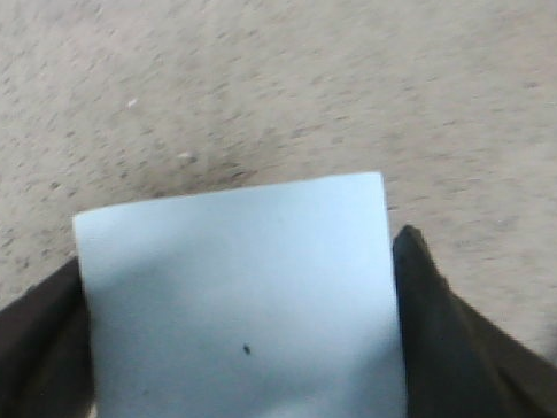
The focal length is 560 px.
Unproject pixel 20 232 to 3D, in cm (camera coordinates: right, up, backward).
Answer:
(-11.7, -1.1, -25.3)

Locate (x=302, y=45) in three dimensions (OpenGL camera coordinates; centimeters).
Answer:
(1.2, 8.1, -27.4)

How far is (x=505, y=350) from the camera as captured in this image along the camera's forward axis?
0.084m

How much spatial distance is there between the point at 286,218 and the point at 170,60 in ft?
0.629

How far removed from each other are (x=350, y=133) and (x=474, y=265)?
84mm

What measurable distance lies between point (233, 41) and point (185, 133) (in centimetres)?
5.2

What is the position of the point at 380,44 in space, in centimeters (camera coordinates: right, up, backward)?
(5.1, 8.2, -27.7)

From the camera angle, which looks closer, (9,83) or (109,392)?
(109,392)

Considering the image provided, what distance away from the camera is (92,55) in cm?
26.5

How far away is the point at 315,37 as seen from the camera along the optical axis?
0.902 ft

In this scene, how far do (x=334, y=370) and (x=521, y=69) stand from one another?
0.233 meters

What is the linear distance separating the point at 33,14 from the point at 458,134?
0.699 feet

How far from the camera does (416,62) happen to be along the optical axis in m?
0.277

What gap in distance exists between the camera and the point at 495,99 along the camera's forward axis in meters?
0.278

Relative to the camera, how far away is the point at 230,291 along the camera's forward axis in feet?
0.323

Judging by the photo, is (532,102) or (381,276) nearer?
(381,276)

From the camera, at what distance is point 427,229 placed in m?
0.268

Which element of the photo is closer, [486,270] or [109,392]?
[109,392]

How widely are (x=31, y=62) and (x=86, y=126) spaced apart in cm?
4.1

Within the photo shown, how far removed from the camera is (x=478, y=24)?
282mm

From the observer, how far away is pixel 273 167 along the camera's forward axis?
10.47 inches
